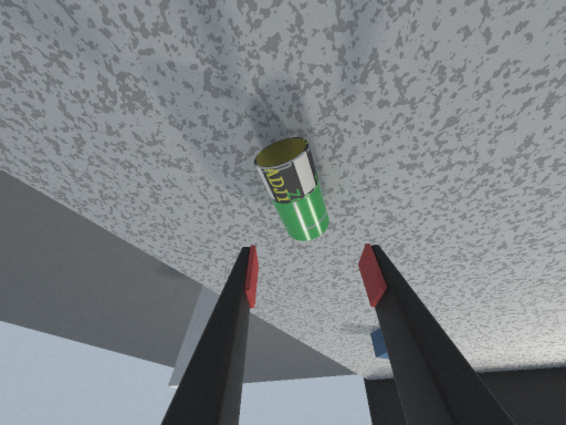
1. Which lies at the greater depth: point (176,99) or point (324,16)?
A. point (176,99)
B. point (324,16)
A. point (176,99)
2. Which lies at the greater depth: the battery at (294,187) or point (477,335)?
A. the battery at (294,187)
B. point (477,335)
B. point (477,335)
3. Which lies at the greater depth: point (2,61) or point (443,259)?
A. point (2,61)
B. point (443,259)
B. point (443,259)
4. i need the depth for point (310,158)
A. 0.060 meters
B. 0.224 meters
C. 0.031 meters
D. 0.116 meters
D. 0.116 meters
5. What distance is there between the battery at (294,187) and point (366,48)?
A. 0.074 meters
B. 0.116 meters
A. 0.074 meters
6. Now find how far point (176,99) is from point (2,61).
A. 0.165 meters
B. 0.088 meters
B. 0.088 meters
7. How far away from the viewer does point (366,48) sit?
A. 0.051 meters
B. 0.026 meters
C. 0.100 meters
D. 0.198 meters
C. 0.100 meters
